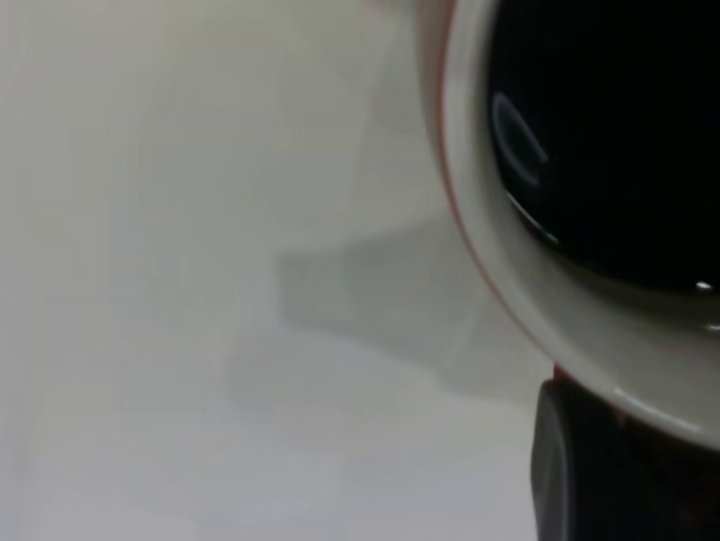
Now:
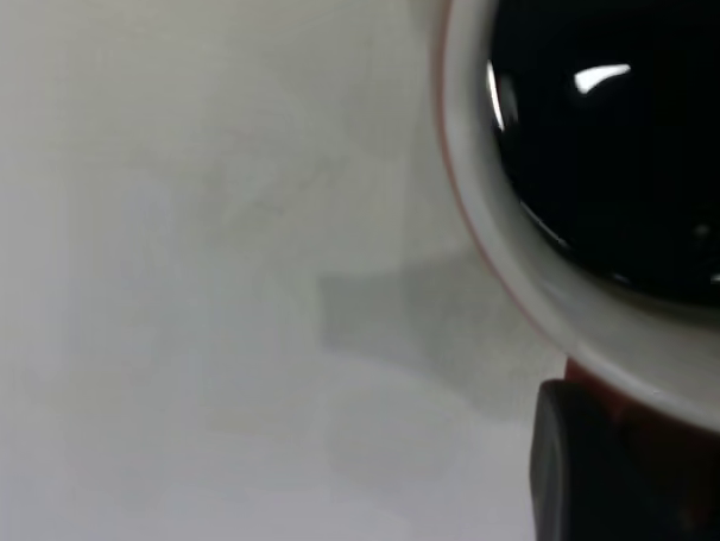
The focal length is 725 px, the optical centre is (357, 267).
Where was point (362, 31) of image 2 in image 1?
out of view
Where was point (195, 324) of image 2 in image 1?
out of view
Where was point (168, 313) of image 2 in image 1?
out of view
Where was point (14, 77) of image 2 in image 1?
out of view
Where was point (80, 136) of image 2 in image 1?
out of view
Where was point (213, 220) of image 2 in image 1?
out of view
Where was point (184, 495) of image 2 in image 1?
[178, 176]
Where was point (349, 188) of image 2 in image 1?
out of view
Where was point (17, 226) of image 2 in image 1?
out of view
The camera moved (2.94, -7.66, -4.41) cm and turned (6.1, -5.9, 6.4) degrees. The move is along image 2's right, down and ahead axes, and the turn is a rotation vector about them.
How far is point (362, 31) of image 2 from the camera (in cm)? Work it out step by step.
Same point in image 1: out of view, so can't triangulate
Estimated depth ≈ 18.3 cm
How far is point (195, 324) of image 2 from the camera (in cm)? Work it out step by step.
Same point in image 1: out of view, so can't triangulate
Estimated depth ≈ 22.6 cm
